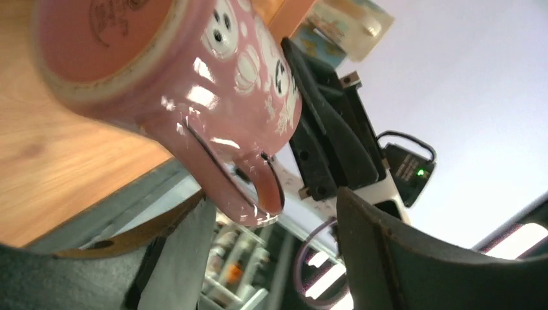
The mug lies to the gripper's left.
